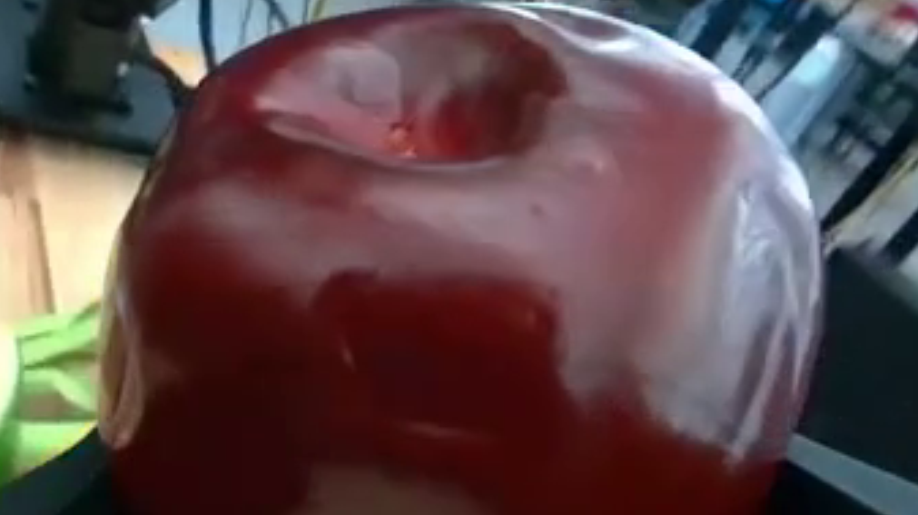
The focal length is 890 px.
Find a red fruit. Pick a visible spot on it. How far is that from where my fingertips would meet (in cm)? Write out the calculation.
Where the fingertips would meet: pixel (454, 453), depth ≈ 10.9 cm
Red fruit: pixel (467, 273), depth ≈ 7.1 cm
Forward = object depth - fingertip depth = 7.1 - 10.9 = -3.8 cm
Right of the fingertips ≈ -0.3 cm
Down from the fingertips ≈ -2.1 cm
Straight-line distance = √(forward² + right² + down²) = √((-3.8)² + (-0.3)² + (-2.1)²) = 4.4 cm
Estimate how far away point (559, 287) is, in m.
0.071
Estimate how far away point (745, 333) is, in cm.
7.8
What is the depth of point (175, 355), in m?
0.079
